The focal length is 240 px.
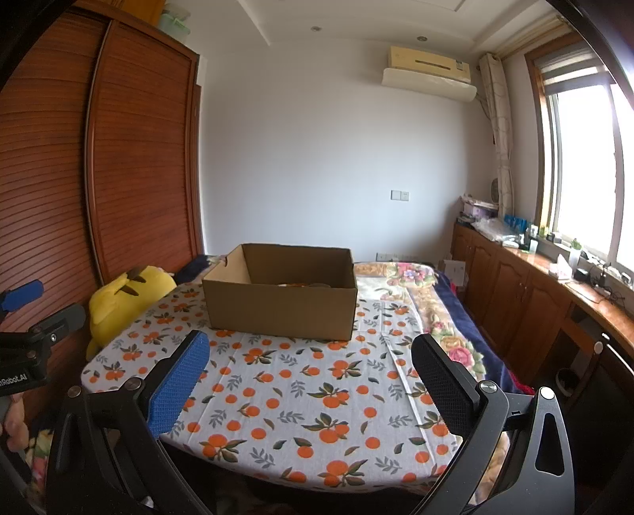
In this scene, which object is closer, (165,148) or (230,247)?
(165,148)

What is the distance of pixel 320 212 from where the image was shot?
2197 millimetres

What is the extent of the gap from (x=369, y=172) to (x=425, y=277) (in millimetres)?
1121

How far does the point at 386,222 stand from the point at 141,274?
1.974 metres

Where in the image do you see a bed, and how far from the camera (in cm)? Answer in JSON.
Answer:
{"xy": [436, 317], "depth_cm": 95.3}

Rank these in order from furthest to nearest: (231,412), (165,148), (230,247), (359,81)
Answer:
(230,247)
(359,81)
(165,148)
(231,412)

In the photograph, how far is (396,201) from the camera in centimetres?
206.7

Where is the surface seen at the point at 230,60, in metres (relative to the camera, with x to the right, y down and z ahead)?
(-0.801, -2.034, 1.725)

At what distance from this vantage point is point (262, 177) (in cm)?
214.1

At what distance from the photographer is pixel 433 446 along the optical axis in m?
0.235

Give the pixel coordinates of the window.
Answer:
(586,175)

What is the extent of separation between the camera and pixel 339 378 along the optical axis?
380 mm

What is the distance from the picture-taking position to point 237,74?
1.786 meters

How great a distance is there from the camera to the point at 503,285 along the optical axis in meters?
1.244

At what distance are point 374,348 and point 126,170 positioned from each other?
109.2 centimetres

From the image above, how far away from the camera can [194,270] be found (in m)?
1.227

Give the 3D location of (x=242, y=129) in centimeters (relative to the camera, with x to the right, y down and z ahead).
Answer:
(-63.7, -125.4, 198.9)

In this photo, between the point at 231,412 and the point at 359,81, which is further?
the point at 359,81

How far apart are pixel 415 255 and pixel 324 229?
918mm
